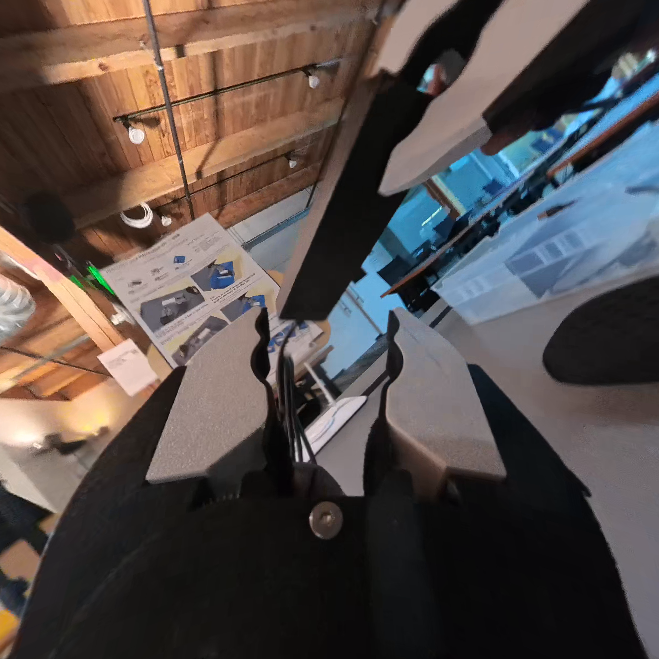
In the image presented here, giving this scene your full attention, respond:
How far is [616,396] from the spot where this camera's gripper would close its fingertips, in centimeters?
21.8

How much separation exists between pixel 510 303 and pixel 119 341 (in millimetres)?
2953

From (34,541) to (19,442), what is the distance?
13.440 feet

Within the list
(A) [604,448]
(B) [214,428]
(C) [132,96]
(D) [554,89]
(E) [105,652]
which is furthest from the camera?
(C) [132,96]

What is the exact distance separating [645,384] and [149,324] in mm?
708

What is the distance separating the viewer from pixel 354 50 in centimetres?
369.0

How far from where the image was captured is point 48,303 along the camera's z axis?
3.322 metres

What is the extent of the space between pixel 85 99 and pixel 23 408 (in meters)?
4.607

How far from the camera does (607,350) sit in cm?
21.0

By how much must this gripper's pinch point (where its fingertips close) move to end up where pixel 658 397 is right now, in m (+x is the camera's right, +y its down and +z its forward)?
(0.210, 0.053, 0.032)

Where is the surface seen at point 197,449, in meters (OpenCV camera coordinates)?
(-0.031, 0.028, 0.065)

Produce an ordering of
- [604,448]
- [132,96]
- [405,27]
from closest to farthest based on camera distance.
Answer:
[405,27] < [604,448] < [132,96]

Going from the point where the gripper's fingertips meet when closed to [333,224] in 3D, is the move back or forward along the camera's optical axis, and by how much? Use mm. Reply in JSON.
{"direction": "forward", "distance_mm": 21}

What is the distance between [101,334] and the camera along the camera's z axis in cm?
243.0

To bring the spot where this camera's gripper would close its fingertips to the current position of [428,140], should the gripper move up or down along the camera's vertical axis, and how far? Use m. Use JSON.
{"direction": "up", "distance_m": 0.074}

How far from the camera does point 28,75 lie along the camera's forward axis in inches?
65.62

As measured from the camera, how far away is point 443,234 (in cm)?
412.8

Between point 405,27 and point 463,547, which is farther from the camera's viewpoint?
point 405,27

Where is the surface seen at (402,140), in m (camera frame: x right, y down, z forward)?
(0.034, -0.089, 0.130)

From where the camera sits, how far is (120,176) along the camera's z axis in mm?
2849

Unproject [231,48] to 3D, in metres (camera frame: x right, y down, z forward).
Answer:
(-0.928, -2.670, 2.627)

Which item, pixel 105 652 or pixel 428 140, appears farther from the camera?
pixel 428 140

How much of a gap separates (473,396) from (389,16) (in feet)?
16.881

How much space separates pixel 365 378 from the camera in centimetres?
73.4

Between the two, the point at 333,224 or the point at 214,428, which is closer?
the point at 214,428

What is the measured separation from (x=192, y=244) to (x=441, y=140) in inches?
26.69

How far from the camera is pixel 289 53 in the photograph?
3.070m
